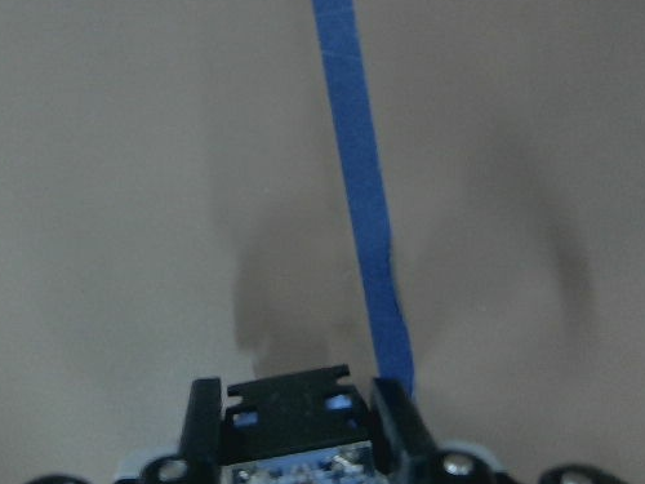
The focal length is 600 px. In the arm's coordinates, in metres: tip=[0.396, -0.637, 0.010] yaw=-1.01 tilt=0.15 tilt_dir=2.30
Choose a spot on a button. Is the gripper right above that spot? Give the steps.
Button: at (297, 475)
Where the gripper would land: (296, 415)
Gap right in the picture ≈ 0.002 m
Gap up in the picture ≈ -0.001 m
Picture right, in the arm's axes = (cos(yaw), sin(yaw)) = (cos(-1.01), sin(-1.01)) = (0.532, -0.847)
Picture up, in the arm's axes = (-sin(yaw), cos(yaw)) = (0.847, 0.532)
Move = gap right * picture right + gap up * picture up = 0.002 * (0.532, -0.847) + (-0.001) * (0.847, 0.532) = (0.000, -0.002) m
Target = tip + move = (0.396, -0.637) + (0.000, -0.002) = (0.396, -0.639) m
Distance to move = sqrt(0.000^2 + (-0.002)^2) = 0.002 m
Lined up (within 0.02 m)? 0.002 < 0.02, so yes
